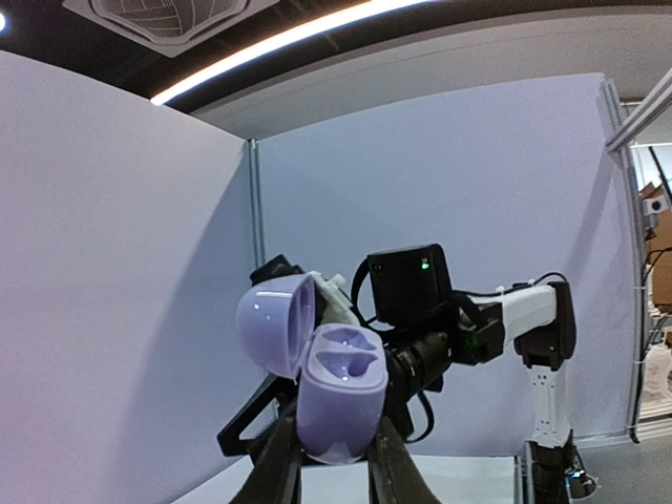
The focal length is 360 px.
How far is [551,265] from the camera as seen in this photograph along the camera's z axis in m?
0.74

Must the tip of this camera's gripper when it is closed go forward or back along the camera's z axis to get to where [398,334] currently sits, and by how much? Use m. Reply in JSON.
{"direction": "forward", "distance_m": 0.194}

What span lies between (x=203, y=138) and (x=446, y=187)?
65.6cm

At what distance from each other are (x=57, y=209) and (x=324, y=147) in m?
0.71

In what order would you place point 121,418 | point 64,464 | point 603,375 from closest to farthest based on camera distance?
point 64,464 → point 121,418 → point 603,375

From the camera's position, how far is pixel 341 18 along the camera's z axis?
189.8cm

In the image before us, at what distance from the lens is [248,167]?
3.573 ft

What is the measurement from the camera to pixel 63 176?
530 mm

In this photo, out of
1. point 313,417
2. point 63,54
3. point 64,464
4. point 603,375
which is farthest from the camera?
point 63,54

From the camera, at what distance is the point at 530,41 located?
193.3 centimetres

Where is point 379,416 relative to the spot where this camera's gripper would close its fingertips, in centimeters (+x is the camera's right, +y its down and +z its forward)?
(1.1, -1.2, -1.4)

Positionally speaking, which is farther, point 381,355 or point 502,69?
point 502,69

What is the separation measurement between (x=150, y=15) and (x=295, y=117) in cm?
138.1

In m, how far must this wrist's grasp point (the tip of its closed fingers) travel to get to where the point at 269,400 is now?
0.15

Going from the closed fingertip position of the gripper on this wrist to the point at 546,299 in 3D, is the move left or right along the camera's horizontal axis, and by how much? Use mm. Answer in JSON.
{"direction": "right", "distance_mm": 296}

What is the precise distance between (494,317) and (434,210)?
0.59m

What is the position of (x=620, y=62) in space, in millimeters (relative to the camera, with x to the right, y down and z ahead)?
(1963, -1266, 1676)

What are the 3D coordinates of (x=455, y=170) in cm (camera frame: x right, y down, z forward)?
(30.2, -19.1, 84.2)

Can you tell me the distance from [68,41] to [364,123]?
258.2 centimetres

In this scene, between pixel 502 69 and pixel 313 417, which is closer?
pixel 313 417

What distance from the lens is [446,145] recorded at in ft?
2.79

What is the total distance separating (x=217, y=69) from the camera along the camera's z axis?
2.32 metres

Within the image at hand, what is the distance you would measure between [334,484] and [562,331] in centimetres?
60.7

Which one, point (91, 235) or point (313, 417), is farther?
point (91, 235)

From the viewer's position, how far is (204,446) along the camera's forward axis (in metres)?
0.76

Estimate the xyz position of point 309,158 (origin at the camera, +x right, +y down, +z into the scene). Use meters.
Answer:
(-0.070, -0.260, 1.019)

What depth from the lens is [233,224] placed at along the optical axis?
99.5 centimetres
